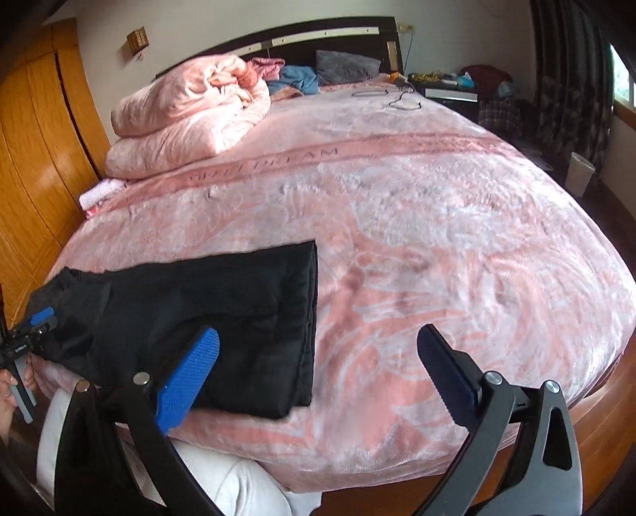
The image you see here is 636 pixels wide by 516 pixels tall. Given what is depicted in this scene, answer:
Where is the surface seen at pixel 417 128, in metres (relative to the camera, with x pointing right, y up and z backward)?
(0.277, 0.378, -0.581)

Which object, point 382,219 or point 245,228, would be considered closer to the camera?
point 382,219

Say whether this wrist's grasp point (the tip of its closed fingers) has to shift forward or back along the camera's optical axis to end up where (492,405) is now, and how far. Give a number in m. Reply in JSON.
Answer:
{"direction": "back", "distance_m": 0.080}

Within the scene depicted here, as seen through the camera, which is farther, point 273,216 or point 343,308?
point 273,216

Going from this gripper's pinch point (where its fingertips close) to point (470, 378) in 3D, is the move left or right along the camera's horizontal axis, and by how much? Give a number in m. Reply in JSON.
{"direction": "right", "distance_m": 0.050}

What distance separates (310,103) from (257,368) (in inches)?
45.87

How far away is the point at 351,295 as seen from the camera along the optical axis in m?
0.257

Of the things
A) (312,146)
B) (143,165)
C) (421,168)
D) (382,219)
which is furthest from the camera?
(143,165)

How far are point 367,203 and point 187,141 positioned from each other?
25.03 inches

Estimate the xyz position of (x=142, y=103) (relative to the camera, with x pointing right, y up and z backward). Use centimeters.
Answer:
(-64.3, 57.2, -56.9)

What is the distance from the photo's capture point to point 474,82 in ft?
3.836

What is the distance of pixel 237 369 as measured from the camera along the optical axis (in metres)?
0.189

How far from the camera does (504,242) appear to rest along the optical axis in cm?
26.5

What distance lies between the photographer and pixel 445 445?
5.30 inches

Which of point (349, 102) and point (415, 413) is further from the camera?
point (349, 102)

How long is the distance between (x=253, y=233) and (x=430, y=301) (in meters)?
0.265

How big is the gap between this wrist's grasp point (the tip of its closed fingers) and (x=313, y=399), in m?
0.099

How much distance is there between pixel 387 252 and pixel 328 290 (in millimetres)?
87

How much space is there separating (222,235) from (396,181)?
1.015 ft

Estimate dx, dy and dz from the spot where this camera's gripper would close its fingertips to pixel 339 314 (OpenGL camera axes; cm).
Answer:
(1.9, -1.8, -11.5)

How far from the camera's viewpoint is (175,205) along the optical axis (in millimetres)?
487

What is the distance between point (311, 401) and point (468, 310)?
6.94 inches

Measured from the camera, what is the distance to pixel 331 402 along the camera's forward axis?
0.596ft

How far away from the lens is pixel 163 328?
219mm

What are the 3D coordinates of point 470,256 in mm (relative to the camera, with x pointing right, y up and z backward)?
(185, 5, -260)

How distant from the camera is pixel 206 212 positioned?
0.438 meters

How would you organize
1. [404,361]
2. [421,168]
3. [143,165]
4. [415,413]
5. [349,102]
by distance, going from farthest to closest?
[349,102] > [143,165] > [421,168] > [404,361] > [415,413]
